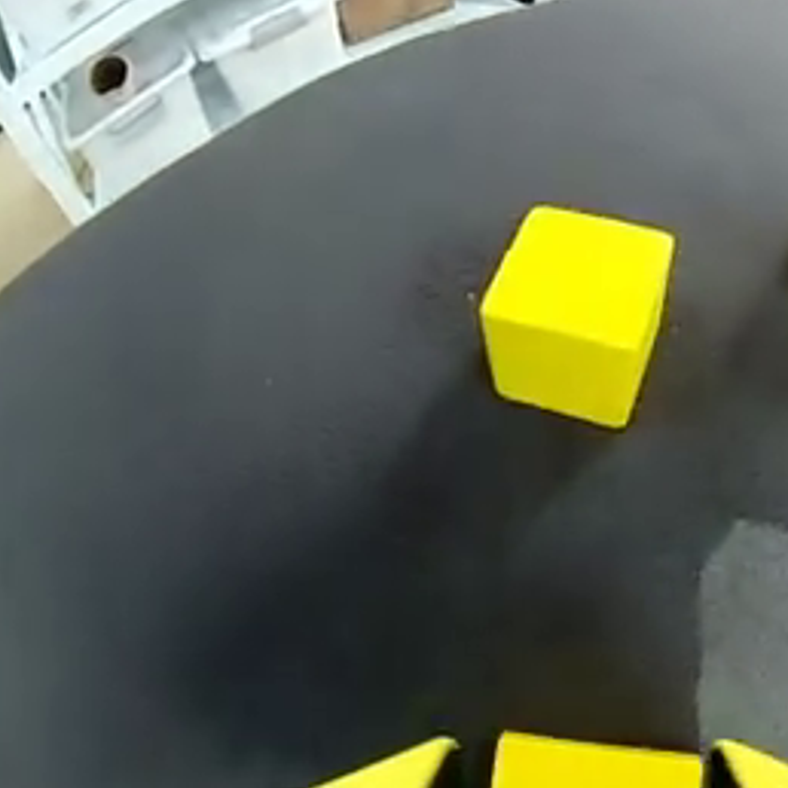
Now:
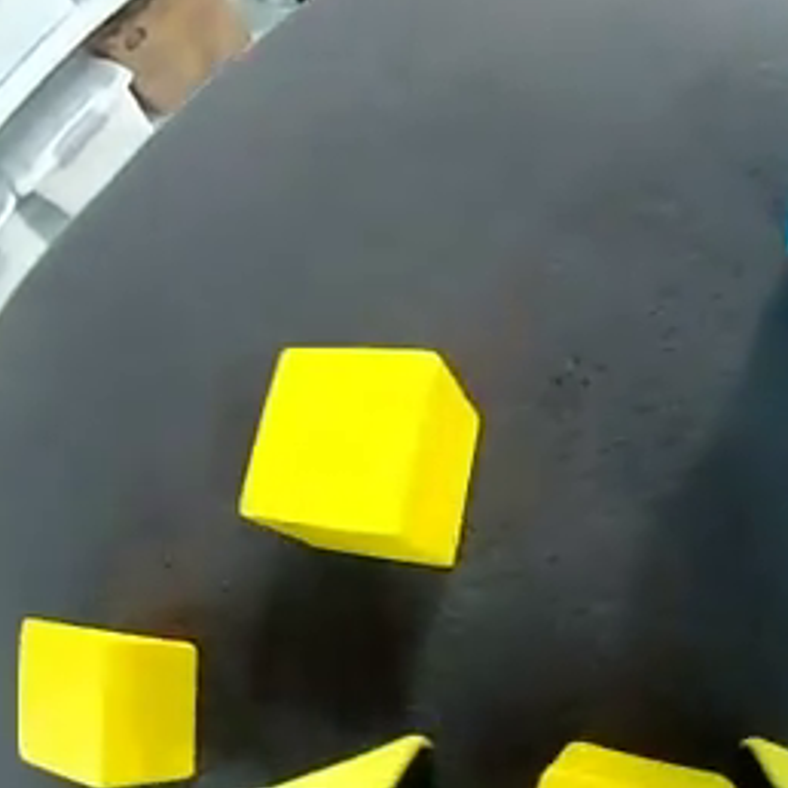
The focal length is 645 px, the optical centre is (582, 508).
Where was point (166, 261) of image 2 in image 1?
[621, 74]
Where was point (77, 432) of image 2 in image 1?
[515, 146]
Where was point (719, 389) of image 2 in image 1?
out of view
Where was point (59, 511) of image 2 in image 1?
[482, 191]
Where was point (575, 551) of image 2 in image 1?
out of view
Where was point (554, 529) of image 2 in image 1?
out of view
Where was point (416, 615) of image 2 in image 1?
out of view
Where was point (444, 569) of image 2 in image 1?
out of view
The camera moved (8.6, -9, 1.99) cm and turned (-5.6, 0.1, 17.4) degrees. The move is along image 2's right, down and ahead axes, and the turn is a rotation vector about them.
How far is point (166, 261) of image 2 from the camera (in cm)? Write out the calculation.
In image 1: (621, 74)
Lens distortion: too large to triangulate
Depth by eye ≈ 14.8 cm
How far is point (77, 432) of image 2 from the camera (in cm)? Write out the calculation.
In image 1: (515, 146)
Lens distortion: too large to triangulate
Depth by eye ≈ 13.6 cm
